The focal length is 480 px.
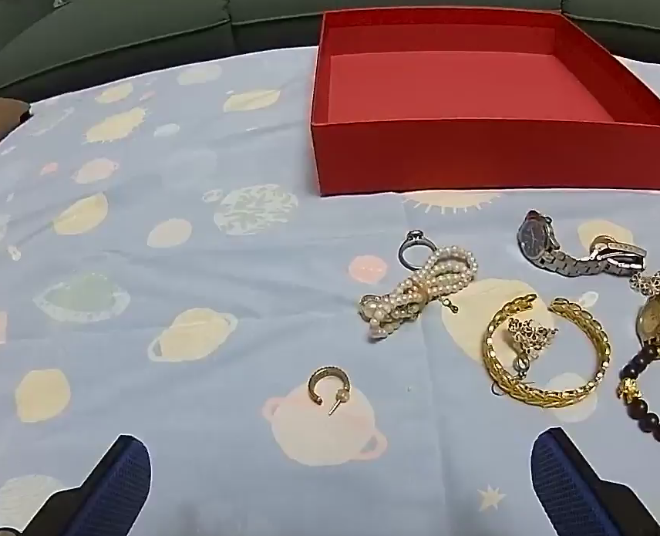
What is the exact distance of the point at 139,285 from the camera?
0.253m

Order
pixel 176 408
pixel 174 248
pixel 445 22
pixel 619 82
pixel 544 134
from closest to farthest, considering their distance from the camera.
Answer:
pixel 176 408 < pixel 544 134 < pixel 174 248 < pixel 619 82 < pixel 445 22

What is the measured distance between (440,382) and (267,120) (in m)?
0.258

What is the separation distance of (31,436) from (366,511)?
16.4cm

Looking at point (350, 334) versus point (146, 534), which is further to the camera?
point (350, 334)

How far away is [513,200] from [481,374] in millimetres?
123

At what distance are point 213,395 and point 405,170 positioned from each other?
0.531 ft

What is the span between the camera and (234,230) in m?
0.275

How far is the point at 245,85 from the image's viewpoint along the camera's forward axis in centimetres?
42.5

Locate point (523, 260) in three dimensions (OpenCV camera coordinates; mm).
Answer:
(101, -5, 235)

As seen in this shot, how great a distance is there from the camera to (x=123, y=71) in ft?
3.187

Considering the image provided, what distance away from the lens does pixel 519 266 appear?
0.762 ft

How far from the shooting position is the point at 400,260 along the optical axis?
24.4cm

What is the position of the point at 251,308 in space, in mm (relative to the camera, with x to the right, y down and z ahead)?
(-38, 19, 232)

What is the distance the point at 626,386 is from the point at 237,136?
0.310 m

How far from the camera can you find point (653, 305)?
0.637ft

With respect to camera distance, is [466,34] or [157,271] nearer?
[157,271]

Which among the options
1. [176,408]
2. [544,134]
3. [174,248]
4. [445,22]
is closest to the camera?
[176,408]

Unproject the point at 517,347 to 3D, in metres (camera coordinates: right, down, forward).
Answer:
(0.084, 0.034, 0.199)

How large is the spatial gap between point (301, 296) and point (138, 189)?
0.169 m

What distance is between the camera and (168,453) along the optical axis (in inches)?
7.10

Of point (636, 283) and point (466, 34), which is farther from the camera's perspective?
point (466, 34)

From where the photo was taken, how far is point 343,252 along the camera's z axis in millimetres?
251
